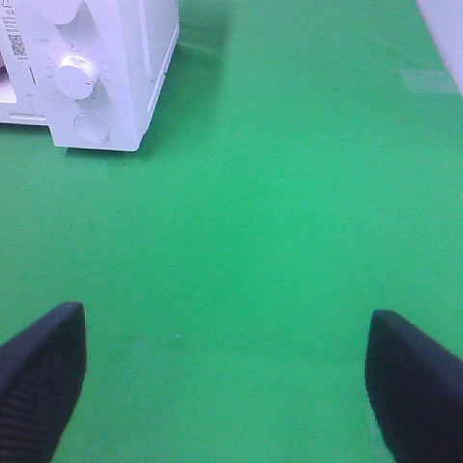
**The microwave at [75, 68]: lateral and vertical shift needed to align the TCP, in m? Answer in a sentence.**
For the TCP to aim directly at the microwave, the required in-plane correction is 0.132m left and 0.039m up.

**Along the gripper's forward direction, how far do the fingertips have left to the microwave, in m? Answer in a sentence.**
The remaining forward travel before the fingers are even with the microwave is 0.354m.

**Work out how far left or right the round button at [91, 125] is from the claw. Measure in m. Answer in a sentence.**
I need to move sideways to line up with the round button at [91, 125], and the move is 0.136m left.

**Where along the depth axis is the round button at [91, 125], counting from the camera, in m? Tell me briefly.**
The depth of the round button at [91, 125] is 0.494m.

